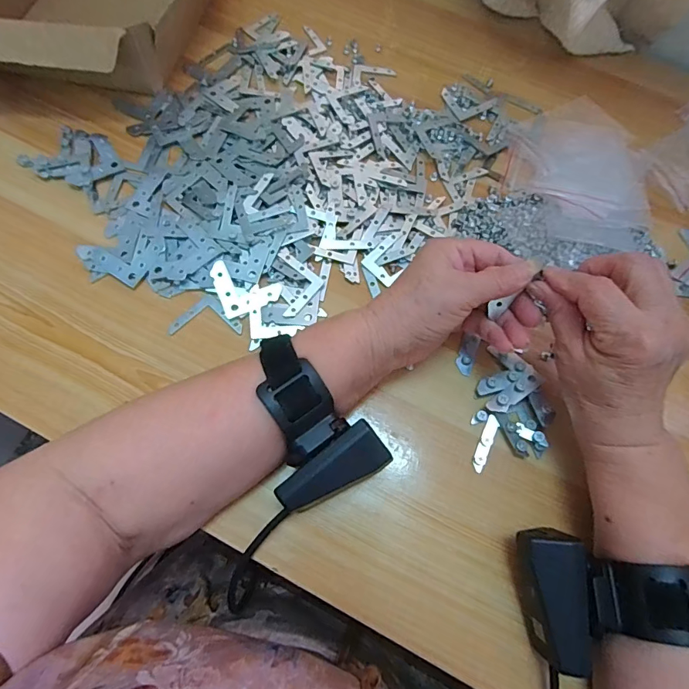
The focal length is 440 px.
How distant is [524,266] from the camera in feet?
0.923

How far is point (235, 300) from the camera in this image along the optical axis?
0.335m

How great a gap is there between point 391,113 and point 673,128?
10.81 inches

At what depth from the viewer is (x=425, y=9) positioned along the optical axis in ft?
1.623

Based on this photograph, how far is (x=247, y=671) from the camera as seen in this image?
0.176 m

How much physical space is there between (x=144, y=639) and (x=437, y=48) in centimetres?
55.1

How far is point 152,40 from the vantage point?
0.383 m

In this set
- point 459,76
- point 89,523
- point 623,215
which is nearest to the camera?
point 89,523

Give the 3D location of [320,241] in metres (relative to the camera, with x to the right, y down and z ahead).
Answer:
(-0.020, -0.084, 0.358)

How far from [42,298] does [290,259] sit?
0.195 m

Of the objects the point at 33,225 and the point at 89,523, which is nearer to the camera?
the point at 89,523

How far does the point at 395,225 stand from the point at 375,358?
0.482 feet

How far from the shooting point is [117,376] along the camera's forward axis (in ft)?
1.043

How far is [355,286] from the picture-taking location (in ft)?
1.148

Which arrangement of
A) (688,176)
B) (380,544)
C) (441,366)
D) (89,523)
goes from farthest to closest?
(688,176) → (441,366) → (380,544) → (89,523)

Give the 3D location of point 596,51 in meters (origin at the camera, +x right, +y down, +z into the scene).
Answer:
(0.270, -0.313, 0.469)

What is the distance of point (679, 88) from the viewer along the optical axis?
460mm

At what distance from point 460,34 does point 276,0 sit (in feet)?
0.671

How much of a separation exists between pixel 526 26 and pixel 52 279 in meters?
0.541

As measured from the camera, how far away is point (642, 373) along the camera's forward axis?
0.765 ft

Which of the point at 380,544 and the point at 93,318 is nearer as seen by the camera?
the point at 380,544

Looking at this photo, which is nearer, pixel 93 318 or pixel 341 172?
pixel 93 318

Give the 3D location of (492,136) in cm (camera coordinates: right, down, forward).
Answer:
(14.0, -19.7, 41.5)
